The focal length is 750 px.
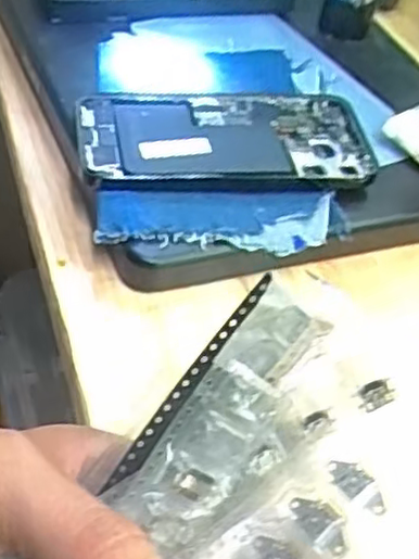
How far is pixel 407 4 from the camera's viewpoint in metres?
0.591

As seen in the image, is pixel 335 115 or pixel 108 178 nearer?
pixel 108 178

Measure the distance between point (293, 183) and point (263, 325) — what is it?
21.8 centimetres

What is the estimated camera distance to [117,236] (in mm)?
367

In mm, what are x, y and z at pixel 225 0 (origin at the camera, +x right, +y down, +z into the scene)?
(9, -177, 509)

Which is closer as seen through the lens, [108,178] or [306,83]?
[108,178]

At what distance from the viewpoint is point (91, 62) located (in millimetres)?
453

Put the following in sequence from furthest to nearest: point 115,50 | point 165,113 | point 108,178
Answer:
1. point 115,50
2. point 165,113
3. point 108,178

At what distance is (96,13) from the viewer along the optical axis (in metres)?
0.493

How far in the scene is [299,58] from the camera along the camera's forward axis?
47.4 centimetres

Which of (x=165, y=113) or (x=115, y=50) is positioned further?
(x=115, y=50)

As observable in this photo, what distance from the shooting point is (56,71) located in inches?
17.91

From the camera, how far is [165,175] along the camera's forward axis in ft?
1.290

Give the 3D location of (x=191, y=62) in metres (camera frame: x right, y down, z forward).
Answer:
(-0.012, -0.133, 0.485)

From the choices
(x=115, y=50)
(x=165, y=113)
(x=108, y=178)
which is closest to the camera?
(x=108, y=178)

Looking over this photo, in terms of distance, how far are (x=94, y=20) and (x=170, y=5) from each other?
0.049 m

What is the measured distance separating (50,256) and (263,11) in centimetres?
23.7

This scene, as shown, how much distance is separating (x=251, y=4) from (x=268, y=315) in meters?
0.366

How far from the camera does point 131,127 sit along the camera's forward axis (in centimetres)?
41.0

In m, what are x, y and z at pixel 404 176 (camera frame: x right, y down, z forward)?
(0.106, -0.055, 0.429)

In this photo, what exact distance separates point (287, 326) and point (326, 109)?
0.274 meters

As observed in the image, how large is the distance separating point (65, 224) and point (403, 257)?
0.183 m

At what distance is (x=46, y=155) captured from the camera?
17.09 inches
